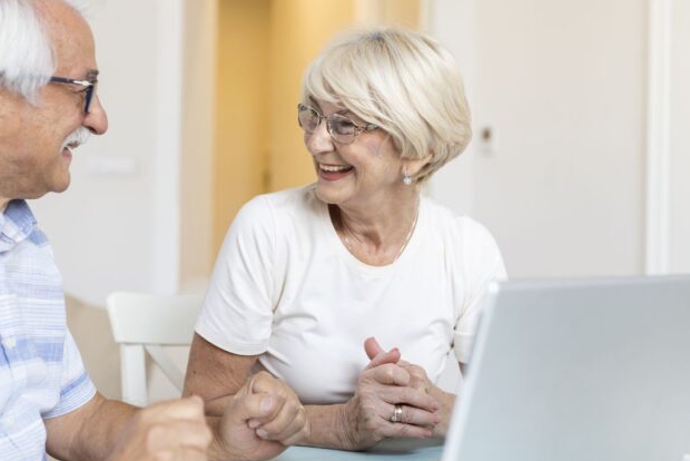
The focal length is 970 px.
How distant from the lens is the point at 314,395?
1.56m

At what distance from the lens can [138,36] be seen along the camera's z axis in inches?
170

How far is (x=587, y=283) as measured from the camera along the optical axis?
718mm

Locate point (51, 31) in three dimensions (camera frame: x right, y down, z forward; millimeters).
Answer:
(-340, -230, 1102)

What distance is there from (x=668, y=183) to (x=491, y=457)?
2.74m

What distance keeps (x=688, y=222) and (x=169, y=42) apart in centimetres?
234

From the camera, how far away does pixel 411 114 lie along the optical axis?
1558 mm

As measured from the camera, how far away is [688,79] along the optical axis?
3179 mm

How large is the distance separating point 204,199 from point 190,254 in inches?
13.0

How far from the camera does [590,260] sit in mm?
3608

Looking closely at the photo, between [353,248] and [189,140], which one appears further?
[189,140]

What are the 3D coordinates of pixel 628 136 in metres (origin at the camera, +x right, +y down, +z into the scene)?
(0.97, -0.33, 3.42)

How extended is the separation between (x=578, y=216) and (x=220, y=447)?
272cm

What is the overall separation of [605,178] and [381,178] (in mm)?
2126

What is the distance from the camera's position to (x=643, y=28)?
3.36m

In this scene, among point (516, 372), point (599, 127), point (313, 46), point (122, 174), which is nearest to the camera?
point (516, 372)

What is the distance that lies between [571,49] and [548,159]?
43cm

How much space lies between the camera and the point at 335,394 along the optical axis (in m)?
1.56

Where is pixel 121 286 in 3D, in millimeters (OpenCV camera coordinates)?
(-1017, 257, 4374)

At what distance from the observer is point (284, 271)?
5.14ft

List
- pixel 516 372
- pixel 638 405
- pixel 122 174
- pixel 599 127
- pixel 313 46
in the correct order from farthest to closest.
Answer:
pixel 313 46
pixel 122 174
pixel 599 127
pixel 638 405
pixel 516 372

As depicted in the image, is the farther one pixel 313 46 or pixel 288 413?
pixel 313 46

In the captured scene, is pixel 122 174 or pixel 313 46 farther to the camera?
pixel 313 46
